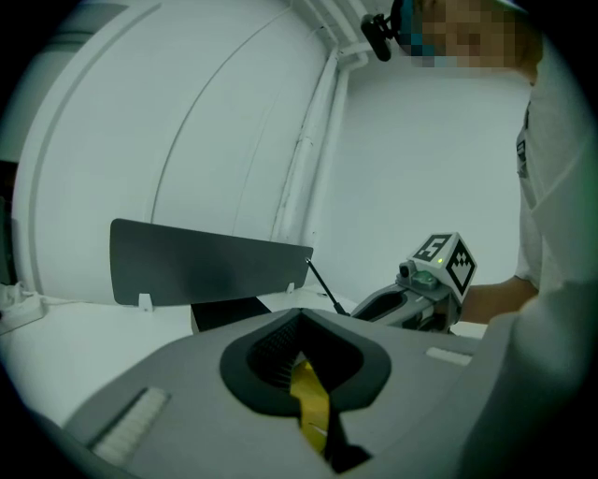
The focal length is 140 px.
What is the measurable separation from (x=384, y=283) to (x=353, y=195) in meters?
0.566

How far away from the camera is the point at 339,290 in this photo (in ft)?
2.776

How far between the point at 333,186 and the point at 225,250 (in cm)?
81.0

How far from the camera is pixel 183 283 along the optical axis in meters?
0.338

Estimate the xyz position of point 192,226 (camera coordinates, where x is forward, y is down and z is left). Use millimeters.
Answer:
(431, -44, 382)

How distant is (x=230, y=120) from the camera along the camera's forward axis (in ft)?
1.387

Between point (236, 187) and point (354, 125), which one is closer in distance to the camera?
point (236, 187)

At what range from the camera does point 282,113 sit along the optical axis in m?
0.576

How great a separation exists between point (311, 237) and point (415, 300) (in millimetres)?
673

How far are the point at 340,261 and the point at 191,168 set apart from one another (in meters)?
0.879

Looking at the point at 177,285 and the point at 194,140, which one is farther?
the point at 194,140

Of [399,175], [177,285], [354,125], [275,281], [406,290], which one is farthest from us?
[354,125]

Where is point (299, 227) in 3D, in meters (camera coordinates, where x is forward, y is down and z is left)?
(0.842, -0.068, 0.000)

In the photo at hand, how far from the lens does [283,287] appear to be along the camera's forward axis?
0.666 metres

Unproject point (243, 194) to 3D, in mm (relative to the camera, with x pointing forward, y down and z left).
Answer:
(551, -188, 233)

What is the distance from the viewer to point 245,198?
56.2cm

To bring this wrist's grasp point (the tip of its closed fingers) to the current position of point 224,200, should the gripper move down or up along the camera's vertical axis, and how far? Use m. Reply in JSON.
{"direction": "up", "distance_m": 0.203}

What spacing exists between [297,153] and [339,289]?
0.821 metres

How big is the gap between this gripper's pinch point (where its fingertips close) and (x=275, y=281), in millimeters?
536

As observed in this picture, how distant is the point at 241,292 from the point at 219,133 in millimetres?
611

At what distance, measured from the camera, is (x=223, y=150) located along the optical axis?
1.458ft

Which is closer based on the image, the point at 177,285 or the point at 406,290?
the point at 406,290

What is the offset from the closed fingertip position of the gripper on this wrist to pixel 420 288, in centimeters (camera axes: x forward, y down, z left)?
(3.6, 1.2, -15.2)

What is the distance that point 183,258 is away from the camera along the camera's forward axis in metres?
0.329

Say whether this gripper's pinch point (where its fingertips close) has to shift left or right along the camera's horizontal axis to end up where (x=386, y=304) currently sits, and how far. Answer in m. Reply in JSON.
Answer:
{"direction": "right", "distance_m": 0.125}

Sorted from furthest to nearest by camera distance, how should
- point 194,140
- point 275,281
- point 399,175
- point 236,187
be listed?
point 399,175 → point 275,281 → point 236,187 → point 194,140

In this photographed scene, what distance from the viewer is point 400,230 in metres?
0.686
